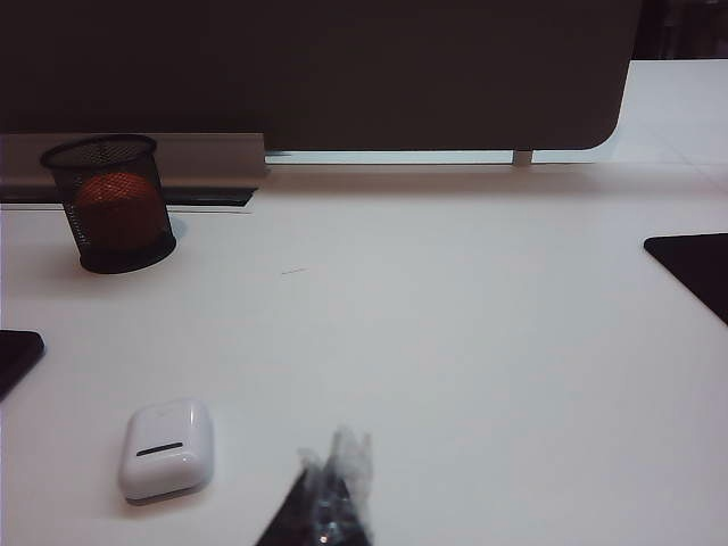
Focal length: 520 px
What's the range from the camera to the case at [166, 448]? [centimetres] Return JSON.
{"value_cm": 26.0}
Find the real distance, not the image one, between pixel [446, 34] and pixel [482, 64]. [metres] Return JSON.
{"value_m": 0.053}
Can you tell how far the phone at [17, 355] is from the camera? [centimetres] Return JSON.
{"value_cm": 34.6}
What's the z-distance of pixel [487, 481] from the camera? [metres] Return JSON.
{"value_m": 0.263}
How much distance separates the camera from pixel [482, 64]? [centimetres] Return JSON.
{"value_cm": 58.5}
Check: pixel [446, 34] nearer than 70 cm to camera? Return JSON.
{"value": true}
